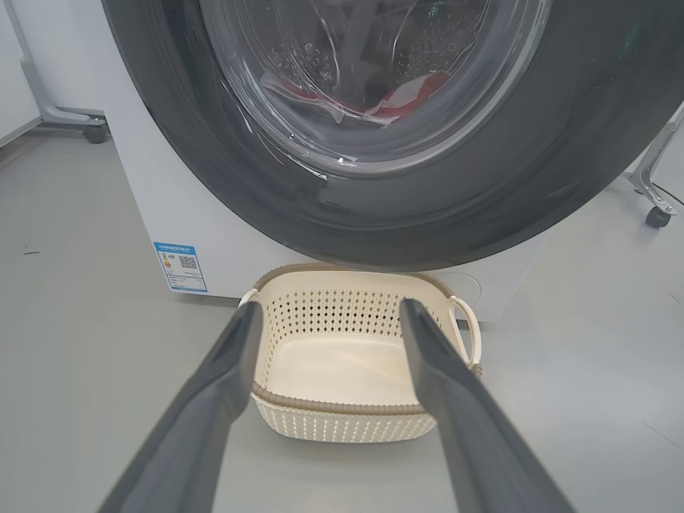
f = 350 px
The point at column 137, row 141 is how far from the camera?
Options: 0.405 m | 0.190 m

0.405 m

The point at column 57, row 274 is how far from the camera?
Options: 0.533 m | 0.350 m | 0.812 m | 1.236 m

0.533 m

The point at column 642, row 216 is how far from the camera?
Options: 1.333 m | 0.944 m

0.944 m

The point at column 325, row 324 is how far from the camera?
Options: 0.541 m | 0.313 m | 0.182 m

0.541 m

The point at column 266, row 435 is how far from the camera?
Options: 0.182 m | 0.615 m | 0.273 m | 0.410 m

0.410 m

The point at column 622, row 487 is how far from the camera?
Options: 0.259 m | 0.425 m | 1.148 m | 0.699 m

0.425 m

